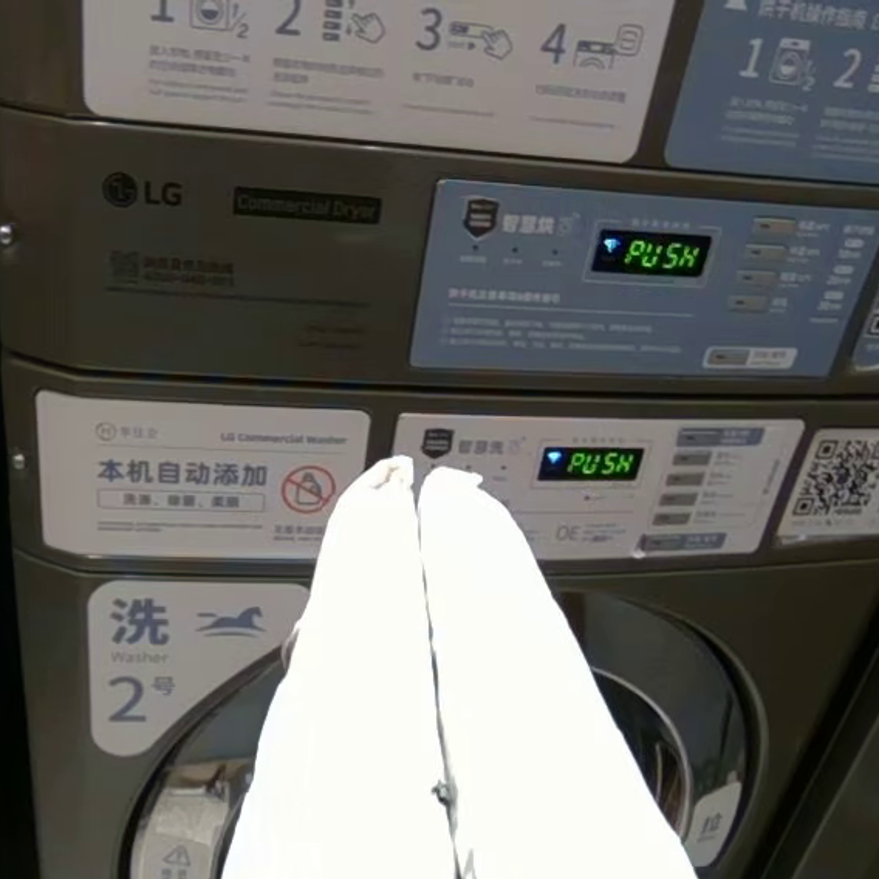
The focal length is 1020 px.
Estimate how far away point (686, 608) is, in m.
0.738
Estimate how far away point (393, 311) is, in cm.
56.2
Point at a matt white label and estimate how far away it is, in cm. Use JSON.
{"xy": [477, 75], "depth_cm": 49.9}
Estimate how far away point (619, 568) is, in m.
0.699
